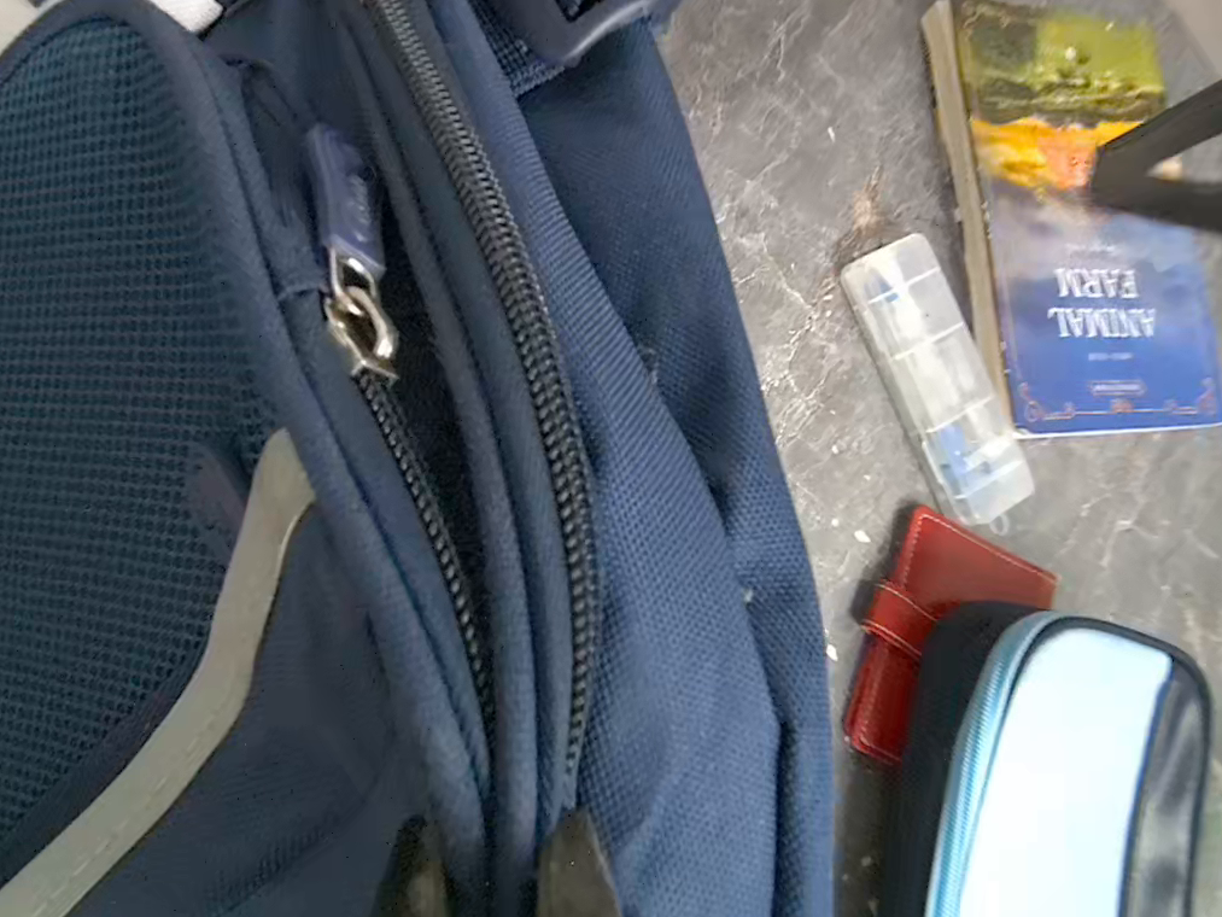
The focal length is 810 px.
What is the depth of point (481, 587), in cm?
8.6
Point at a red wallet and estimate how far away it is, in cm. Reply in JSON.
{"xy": [951, 570], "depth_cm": 36.7}
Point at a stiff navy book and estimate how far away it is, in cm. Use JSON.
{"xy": [1088, 282], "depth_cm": 41.2}
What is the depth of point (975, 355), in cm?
39.1
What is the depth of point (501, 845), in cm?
7.7
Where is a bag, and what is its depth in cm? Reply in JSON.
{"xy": [1040, 865], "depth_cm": 31.1}
